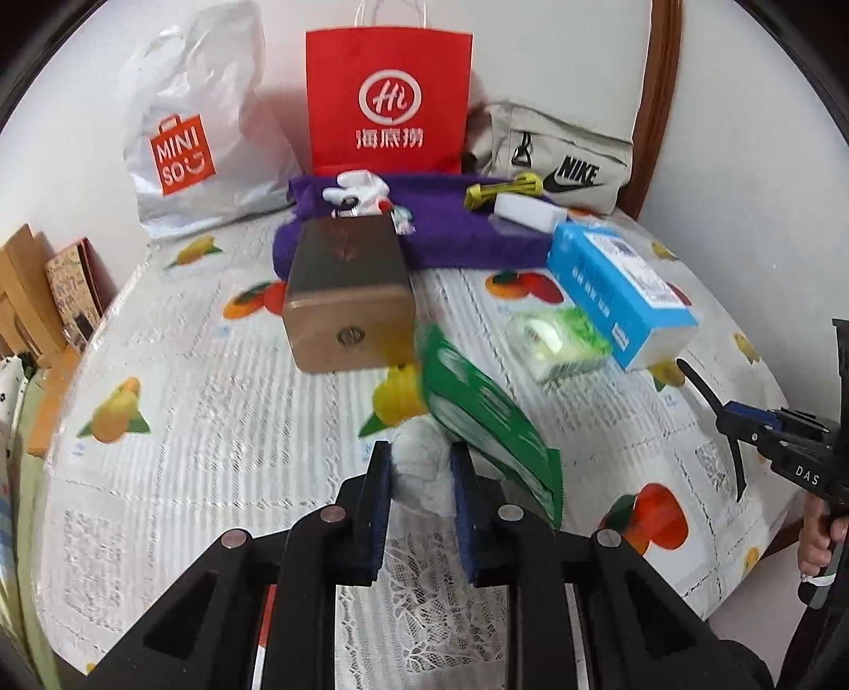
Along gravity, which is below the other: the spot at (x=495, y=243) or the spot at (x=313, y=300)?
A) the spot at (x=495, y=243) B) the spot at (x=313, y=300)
A
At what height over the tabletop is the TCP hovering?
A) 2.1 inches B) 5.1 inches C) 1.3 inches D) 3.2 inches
A
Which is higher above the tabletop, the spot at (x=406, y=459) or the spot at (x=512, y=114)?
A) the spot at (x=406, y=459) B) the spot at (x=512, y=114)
B
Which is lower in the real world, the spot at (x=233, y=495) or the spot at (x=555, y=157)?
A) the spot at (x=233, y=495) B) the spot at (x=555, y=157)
A
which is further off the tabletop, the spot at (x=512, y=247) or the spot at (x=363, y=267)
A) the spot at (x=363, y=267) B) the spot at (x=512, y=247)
A
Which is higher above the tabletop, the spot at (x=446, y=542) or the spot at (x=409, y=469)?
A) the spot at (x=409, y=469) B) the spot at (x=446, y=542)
A
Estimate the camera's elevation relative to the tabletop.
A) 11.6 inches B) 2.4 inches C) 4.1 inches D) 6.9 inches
D
